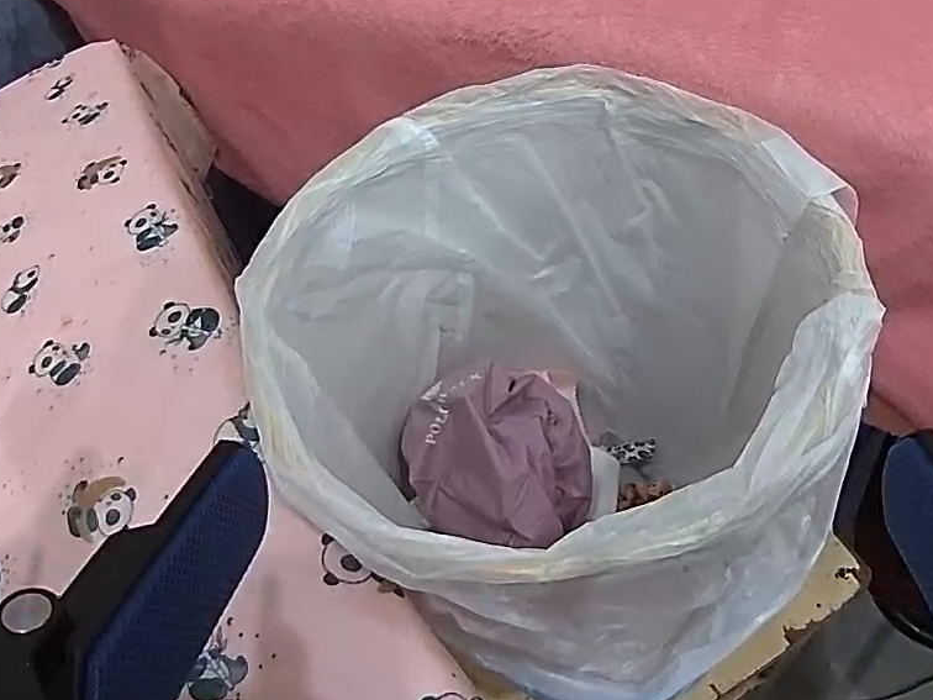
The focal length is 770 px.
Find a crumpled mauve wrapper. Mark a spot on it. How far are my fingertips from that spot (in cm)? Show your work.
Where the fingertips would meet: pixel (584, 451), depth: about 12.9 cm
Crumpled mauve wrapper: pixel (495, 453), depth: about 33.8 cm
Forward = object depth - fingertip depth = 33.8 - 12.9 = 20.9 cm
Right of the fingertips: about -3.9 cm
Down from the fingertips: about 6.0 cm
Distance = sqrt(forward^2 + right^2 + down^2) = sqrt(20.9^2 + (-3.9)^2 + 6.0^2) = 22.1 cm
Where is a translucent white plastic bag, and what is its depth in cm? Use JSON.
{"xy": [563, 324], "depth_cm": 45.5}
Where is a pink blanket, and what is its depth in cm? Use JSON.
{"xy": [822, 3], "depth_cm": 36.8}
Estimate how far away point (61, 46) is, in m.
0.710
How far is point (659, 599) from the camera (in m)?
0.230
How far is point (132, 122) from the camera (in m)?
0.414
